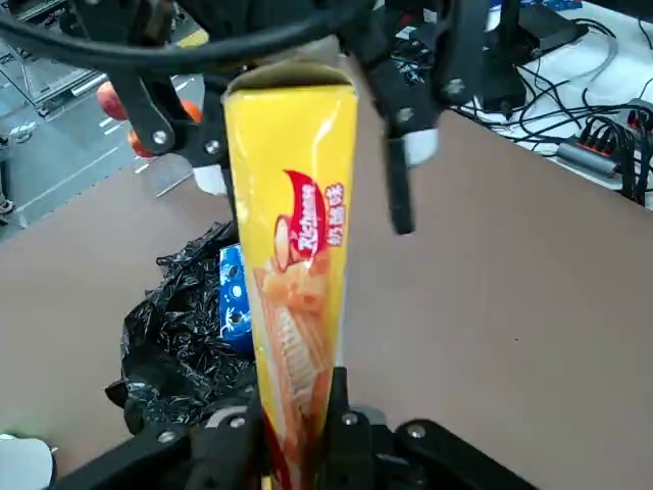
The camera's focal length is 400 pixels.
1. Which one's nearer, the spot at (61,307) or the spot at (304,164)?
the spot at (304,164)
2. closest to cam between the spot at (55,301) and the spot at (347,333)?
the spot at (347,333)
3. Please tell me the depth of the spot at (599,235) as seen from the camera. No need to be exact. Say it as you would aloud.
twenty-three inches
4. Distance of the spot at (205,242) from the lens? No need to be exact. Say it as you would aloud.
twenty-nine inches
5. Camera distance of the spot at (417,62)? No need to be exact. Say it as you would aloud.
thirty-six inches
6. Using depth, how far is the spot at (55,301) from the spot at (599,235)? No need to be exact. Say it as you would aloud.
thirty-nine inches
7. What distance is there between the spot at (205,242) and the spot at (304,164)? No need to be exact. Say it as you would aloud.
twenty-seven inches
